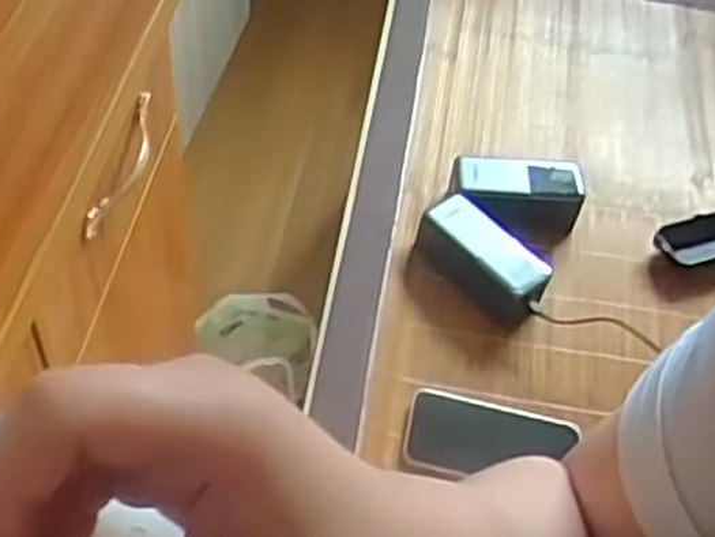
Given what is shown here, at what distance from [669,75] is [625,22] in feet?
0.33

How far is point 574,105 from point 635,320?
0.31 meters

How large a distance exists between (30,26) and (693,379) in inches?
20.39

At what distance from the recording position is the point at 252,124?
1.84 metres

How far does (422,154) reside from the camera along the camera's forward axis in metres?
0.99

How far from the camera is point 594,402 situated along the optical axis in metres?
0.80

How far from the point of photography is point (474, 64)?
103.7cm

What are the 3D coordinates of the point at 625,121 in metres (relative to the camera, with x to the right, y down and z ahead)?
(0.315, -0.172, 1.076)

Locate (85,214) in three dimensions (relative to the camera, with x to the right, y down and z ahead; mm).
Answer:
(-171, -34, 562)

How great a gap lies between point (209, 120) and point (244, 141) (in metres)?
0.09

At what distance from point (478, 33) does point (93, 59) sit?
0.52 meters

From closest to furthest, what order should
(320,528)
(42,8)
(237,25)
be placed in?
(320,528) < (42,8) < (237,25)

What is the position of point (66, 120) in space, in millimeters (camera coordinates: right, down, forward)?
(-177, -90, 544)

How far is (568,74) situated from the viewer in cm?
106.8

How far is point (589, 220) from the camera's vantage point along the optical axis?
3.021 ft

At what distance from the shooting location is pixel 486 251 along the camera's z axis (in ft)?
2.82

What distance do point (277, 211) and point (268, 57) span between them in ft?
1.10

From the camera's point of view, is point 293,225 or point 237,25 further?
point 293,225

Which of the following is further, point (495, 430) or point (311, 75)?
point (311, 75)

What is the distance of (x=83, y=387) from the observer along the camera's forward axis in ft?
0.63

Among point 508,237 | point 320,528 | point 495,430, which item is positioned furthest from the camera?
point 508,237

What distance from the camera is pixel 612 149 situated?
1.08m

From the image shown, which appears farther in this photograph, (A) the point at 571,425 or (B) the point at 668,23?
(B) the point at 668,23
